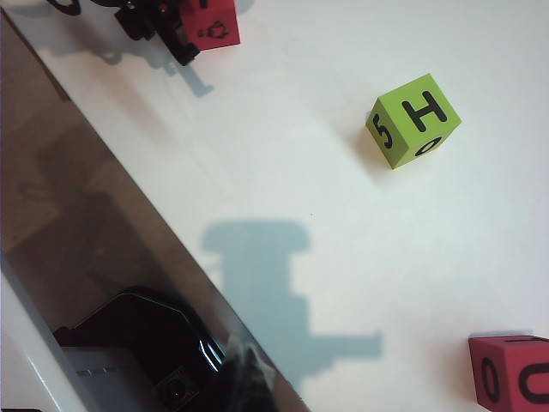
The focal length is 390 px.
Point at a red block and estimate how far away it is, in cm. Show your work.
Position in the image: (210, 26)
Edge pixels: (184, 26), (236, 18)
Size in the image = √((236 − 184)² + (26 − 18)²) = 53 px
Physical size ≈ 4.8 cm
Distance = focal length × physical size / size in the image = 390 × 4.8 / 53 = 35.3 cm
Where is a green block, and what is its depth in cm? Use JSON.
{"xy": [410, 120], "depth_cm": 31.8}
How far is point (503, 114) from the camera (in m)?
0.374
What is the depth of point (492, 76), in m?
0.384
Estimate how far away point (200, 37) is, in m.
0.375
